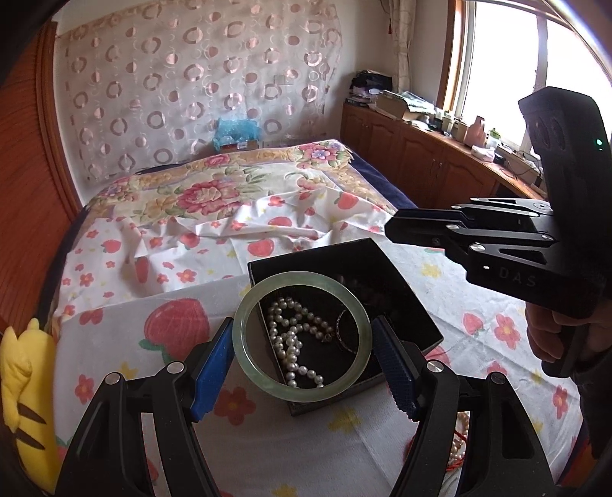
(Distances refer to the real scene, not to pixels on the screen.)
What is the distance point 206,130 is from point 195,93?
340mm

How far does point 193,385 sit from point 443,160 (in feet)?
5.064

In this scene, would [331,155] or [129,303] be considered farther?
[331,155]

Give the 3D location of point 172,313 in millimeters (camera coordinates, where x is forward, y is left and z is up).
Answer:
(220, 143, -58)

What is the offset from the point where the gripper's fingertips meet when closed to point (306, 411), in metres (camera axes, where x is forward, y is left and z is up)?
(0.025, -0.001, -0.082)

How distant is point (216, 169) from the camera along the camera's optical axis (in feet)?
3.470

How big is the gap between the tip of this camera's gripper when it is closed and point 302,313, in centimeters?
9.4

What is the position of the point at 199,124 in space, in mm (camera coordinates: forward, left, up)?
(1493, 836, 1065)

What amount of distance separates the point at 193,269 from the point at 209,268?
0.046 metres

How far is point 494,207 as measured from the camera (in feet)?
0.426

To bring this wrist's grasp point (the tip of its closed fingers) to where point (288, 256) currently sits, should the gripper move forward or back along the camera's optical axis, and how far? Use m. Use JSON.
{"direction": "forward", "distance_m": 0.080}

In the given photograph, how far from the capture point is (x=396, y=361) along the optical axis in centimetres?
8.1

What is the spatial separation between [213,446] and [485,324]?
1.079 ft

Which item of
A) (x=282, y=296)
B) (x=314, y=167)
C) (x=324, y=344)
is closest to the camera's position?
(x=324, y=344)

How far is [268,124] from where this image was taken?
1.715 metres

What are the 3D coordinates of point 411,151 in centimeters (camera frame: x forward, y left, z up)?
(136.4, -72.1, 73.5)

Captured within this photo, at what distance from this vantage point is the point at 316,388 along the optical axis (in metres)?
0.095

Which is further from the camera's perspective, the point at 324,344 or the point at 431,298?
the point at 431,298

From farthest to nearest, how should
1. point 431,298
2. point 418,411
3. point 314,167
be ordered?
point 314,167
point 431,298
point 418,411

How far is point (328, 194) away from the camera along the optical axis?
812 millimetres

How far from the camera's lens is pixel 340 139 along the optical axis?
205.9 cm

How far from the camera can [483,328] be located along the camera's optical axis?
0.226 m

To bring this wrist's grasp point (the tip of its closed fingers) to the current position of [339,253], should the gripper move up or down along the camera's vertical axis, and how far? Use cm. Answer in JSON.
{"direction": "up", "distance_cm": 4.1}

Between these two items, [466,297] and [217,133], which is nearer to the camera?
[466,297]

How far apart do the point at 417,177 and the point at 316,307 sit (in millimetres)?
1511

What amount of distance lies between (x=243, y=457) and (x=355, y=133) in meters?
2.186

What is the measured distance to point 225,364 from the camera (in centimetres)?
9.2
